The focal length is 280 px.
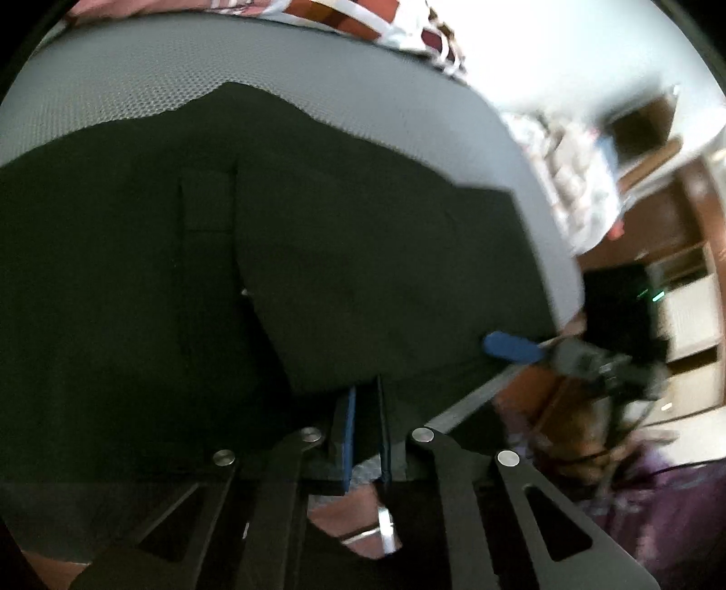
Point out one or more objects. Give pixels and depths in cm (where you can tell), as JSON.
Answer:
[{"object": "grey mesh-textured bed", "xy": [226, 59]}, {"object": "pants", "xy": [446, 295], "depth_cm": 18.3}]

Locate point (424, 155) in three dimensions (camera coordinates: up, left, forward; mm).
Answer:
(156, -62, 254)

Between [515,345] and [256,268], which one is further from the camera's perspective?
[515,345]

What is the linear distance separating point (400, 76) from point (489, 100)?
634 mm

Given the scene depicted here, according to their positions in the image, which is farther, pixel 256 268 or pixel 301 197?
pixel 301 197

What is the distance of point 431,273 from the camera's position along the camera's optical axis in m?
0.180

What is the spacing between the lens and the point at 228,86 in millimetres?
123

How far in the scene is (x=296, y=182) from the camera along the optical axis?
136 millimetres

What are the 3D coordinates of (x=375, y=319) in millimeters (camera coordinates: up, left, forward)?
(-6, -6, 147)

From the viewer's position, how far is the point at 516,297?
0.221 meters

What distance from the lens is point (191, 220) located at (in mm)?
102

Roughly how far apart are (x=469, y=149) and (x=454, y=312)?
282 mm

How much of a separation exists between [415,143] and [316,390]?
0.848 ft

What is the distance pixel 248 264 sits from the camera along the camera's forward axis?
0.114 m

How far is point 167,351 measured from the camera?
0.090 metres

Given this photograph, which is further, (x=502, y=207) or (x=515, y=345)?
(x=502, y=207)

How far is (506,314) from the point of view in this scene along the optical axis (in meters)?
0.211

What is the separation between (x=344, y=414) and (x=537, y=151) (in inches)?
40.21
